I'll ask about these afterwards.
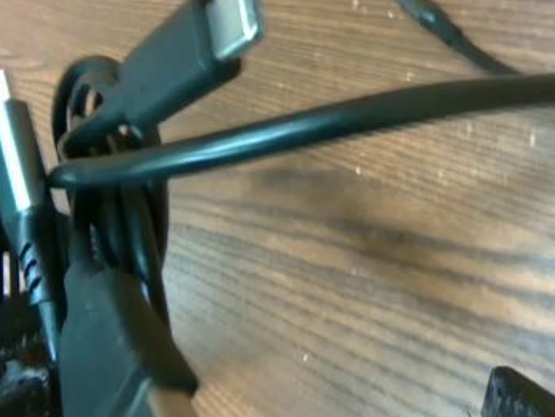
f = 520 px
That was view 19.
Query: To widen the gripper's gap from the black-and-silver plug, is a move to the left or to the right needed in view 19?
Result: right
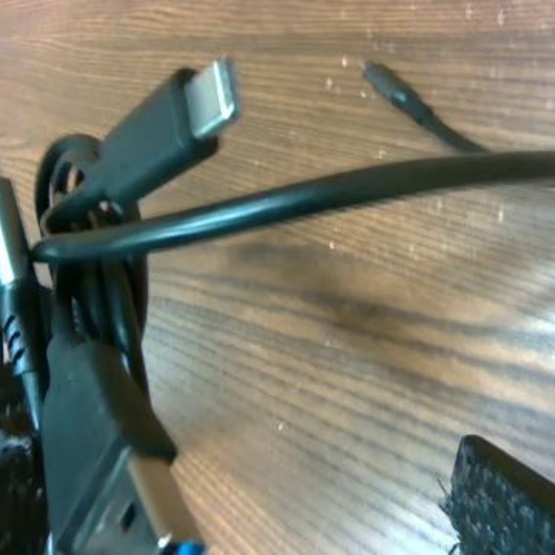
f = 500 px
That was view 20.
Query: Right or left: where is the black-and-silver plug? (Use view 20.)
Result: left
